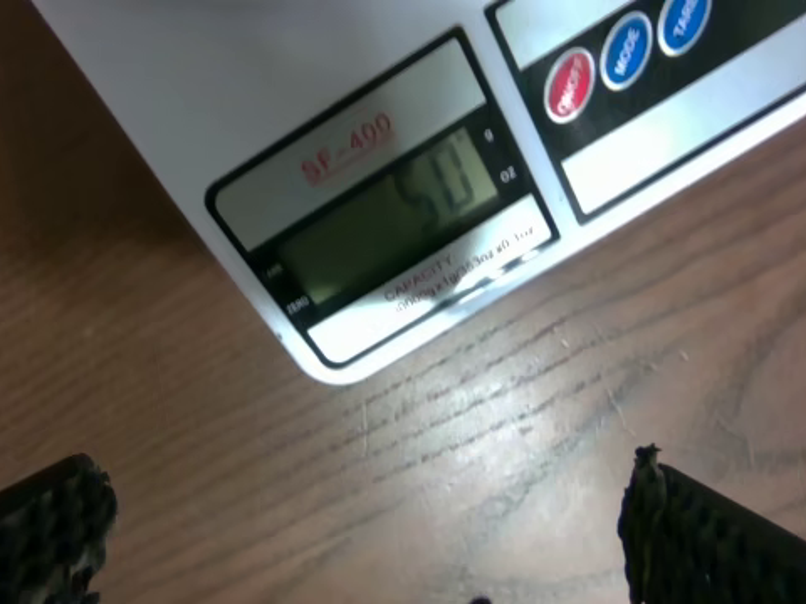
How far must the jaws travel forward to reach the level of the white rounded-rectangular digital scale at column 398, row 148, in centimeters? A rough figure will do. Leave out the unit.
6
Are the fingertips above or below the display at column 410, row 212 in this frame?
below
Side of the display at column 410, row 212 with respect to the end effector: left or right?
right
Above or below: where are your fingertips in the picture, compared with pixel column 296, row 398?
below
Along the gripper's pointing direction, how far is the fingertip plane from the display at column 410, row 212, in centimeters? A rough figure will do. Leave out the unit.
6
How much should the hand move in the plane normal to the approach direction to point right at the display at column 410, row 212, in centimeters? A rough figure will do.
1 to the right, 3 up
